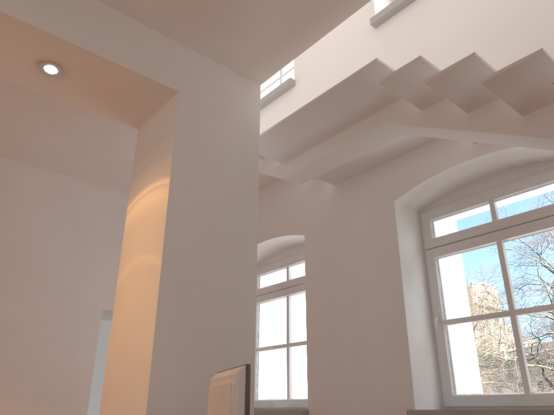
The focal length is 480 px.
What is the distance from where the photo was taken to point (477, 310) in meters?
5.42

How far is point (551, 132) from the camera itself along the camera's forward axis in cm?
250

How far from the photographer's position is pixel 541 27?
3421 millimetres

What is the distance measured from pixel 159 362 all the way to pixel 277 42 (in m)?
2.25

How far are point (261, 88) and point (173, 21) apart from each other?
13.4ft

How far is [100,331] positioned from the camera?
8.32m

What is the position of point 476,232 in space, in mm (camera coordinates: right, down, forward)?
(1565, 197, 3756)

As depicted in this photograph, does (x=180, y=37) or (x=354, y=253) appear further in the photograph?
(x=354, y=253)

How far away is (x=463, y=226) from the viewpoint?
5829mm

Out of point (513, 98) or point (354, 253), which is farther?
point (354, 253)

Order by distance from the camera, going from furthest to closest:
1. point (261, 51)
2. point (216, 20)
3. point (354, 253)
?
point (354, 253)
point (261, 51)
point (216, 20)

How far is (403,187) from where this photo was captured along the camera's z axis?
158 inches

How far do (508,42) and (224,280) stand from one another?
274 centimetres

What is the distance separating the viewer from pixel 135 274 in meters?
3.03

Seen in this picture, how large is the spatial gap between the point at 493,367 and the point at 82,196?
485 cm

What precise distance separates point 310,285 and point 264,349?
1.25 metres

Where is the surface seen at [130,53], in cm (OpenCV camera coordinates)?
(-94, -99, 310)

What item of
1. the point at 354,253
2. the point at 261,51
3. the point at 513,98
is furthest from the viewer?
the point at 354,253

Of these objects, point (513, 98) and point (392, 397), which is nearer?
point (513, 98)

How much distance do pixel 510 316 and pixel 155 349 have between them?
2.45 meters

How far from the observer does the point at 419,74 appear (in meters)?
2.86

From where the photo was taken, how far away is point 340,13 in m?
3.15

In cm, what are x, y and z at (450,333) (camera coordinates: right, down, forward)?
(145, 105, 400)
